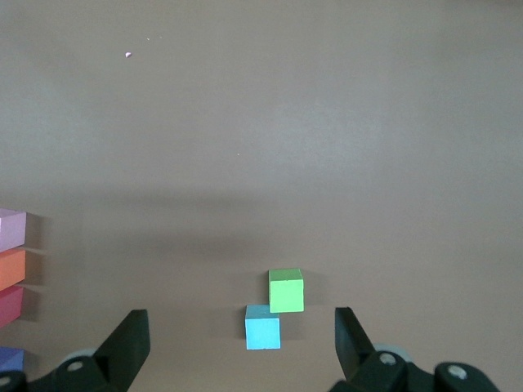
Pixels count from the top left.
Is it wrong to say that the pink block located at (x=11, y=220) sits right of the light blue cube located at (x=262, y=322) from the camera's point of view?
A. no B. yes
B. yes

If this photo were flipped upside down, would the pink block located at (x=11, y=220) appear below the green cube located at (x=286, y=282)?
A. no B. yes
B. yes

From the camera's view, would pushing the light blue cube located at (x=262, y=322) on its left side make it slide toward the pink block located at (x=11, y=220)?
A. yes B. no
B. no

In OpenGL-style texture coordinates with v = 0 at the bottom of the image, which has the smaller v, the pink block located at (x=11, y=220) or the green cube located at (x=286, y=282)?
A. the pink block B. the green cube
B. the green cube

